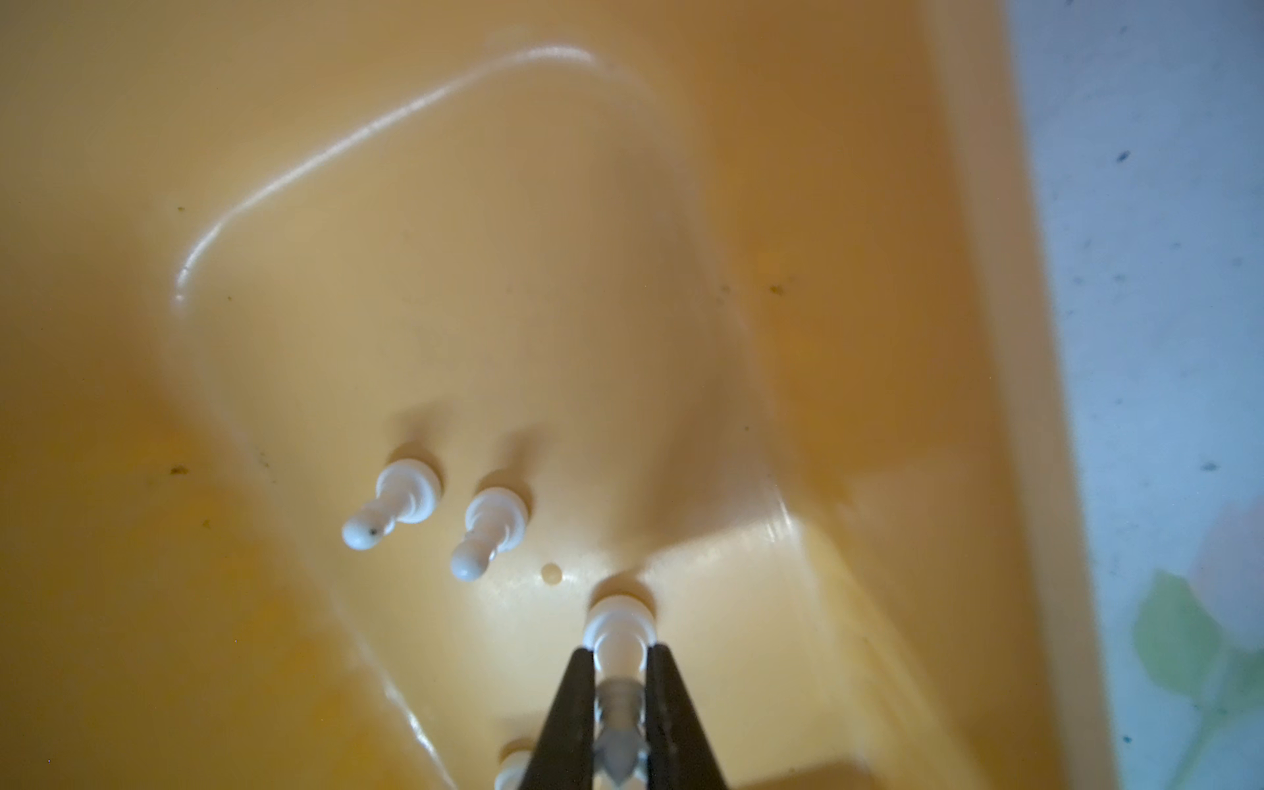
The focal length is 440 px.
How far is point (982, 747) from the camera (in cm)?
6.9
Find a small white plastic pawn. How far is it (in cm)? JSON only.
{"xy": [410, 489], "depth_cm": 11.0}
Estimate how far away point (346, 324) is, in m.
0.11
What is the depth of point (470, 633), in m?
0.13
